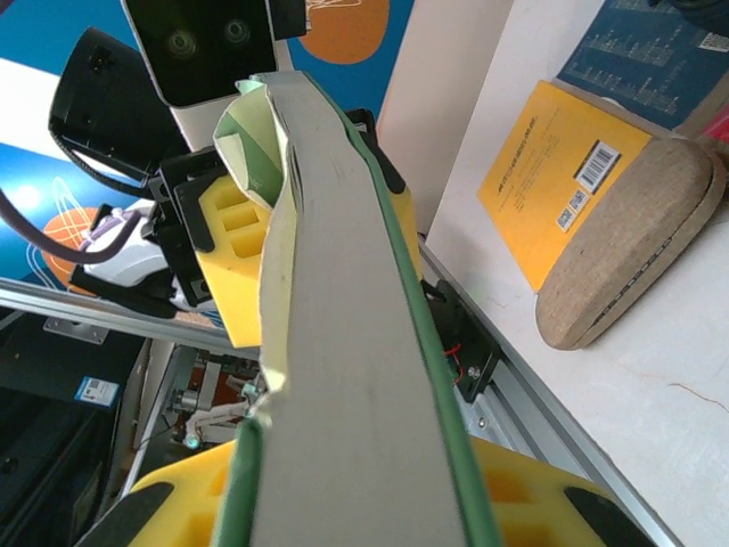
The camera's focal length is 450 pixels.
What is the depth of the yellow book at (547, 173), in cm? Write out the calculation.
Actual size ≈ 14.1 cm
Edges: (502, 235), (597, 107)
Size in pixels = √((597 − 502)² + (235 − 107)²) = 159 px
Depth = focal length × actual size / size in pixels = 450 × 14.1 / 159 = 39.9 cm
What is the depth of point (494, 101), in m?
0.608
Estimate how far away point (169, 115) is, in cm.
21.8
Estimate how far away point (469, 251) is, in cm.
56.1
